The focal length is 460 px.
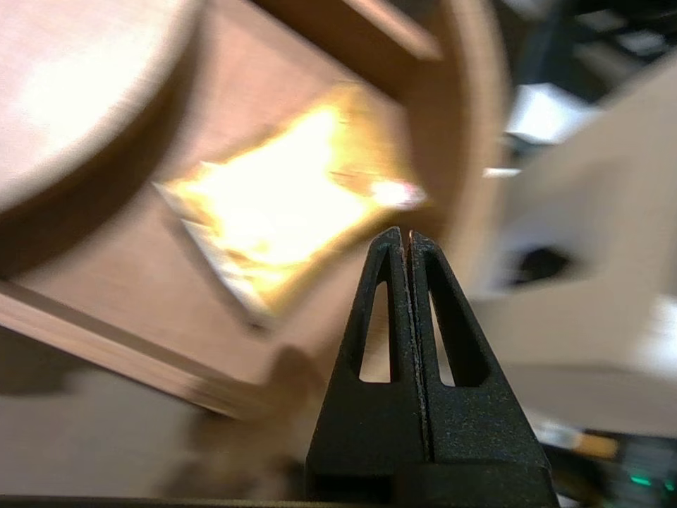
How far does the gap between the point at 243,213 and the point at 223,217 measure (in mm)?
11

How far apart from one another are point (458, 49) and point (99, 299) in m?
0.281

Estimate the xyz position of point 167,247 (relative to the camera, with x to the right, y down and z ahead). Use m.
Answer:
(-0.114, -0.005, 0.313)

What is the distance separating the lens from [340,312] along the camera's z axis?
0.323 m

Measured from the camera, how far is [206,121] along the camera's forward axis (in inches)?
12.90

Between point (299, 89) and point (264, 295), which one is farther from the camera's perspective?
point (299, 89)

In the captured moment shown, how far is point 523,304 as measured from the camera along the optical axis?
0.235 m

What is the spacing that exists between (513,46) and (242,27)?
22.8cm

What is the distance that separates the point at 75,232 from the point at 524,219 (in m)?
0.291

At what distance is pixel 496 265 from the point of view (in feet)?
1.076

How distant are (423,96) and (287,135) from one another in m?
0.120

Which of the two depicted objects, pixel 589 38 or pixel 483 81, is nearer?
pixel 483 81

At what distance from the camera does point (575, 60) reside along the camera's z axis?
39.5cm

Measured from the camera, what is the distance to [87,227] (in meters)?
0.300

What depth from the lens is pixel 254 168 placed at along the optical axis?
266 millimetres

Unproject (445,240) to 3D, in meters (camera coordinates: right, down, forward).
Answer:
(0.065, -0.009, 0.275)

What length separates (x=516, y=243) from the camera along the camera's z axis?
332 millimetres

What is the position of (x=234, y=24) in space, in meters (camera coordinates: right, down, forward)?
(-0.076, -0.168, 0.340)

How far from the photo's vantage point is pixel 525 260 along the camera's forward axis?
34.6 cm

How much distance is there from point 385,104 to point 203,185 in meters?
0.175
